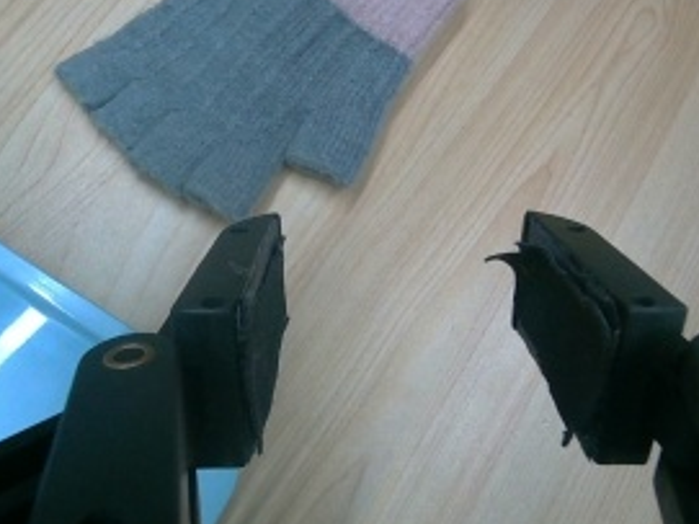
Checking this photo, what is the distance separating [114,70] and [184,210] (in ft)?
0.20

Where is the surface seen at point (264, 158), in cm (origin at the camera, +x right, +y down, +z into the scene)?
(-3.2, -3.9, 21.3)

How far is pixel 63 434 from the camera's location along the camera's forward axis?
0.06 meters

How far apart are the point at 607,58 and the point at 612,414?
0.23 metres

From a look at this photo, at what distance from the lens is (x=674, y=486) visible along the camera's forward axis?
0.227 ft

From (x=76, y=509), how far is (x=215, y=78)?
19.2cm

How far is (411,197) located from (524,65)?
3.36 inches

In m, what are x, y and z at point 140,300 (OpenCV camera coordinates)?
(-0.075, 0.014, 0.203)

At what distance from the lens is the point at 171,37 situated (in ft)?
0.73

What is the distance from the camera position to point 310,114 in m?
0.22

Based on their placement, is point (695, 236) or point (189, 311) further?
point (695, 236)

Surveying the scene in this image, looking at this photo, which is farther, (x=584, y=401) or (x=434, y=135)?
(x=434, y=135)

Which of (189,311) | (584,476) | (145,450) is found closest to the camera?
(145,450)

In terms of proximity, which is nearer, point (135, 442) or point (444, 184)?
point (135, 442)

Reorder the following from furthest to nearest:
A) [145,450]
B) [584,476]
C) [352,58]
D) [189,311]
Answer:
[352,58] > [584,476] > [189,311] > [145,450]

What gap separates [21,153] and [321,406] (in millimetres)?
146

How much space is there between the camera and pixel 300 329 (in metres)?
0.21

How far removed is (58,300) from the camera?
4.61 inches

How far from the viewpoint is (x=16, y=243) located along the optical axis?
0.20 meters

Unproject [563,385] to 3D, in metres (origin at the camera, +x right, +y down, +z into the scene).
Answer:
(0.036, 0.021, 0.093)

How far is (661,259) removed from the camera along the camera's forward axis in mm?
232

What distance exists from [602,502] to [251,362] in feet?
0.58

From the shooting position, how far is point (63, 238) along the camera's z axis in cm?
20.5
